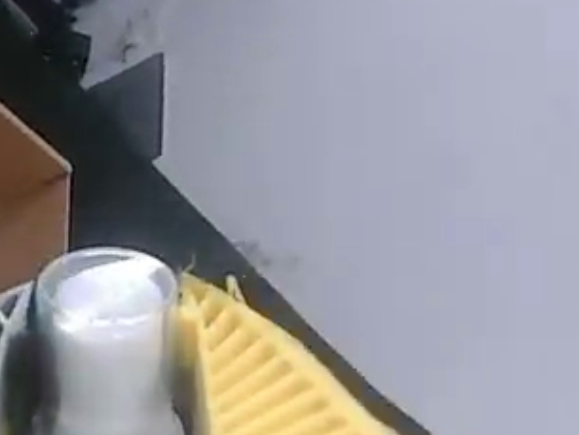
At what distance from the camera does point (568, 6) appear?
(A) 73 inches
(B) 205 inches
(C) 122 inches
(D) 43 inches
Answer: (D)
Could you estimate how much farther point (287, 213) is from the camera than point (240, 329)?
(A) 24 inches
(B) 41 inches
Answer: (B)
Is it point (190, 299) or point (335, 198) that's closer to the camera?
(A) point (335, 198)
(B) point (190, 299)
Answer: (B)
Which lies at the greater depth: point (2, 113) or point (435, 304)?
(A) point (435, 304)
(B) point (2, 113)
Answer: (A)
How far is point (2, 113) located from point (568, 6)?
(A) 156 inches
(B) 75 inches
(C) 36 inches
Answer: (C)
